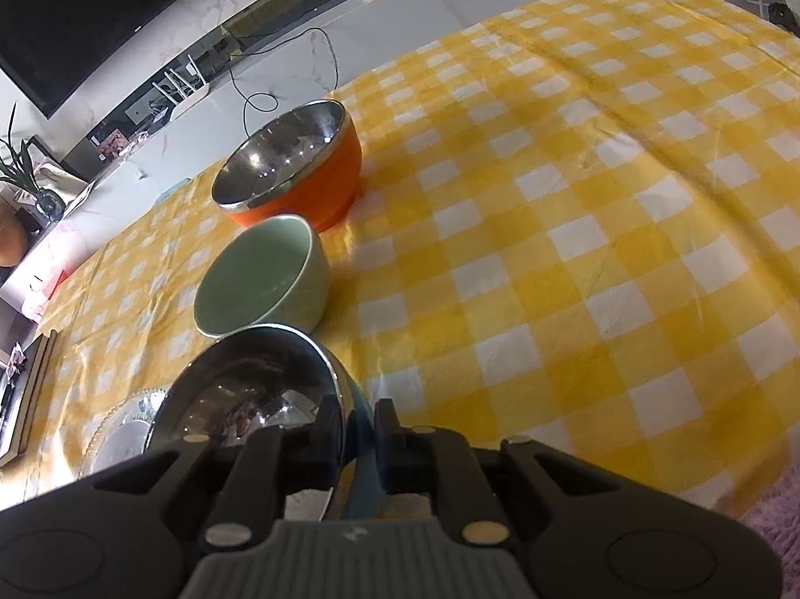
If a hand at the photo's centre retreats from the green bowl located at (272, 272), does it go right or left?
right

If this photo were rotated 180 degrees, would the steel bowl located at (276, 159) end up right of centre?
yes

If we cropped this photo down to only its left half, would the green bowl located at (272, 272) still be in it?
yes

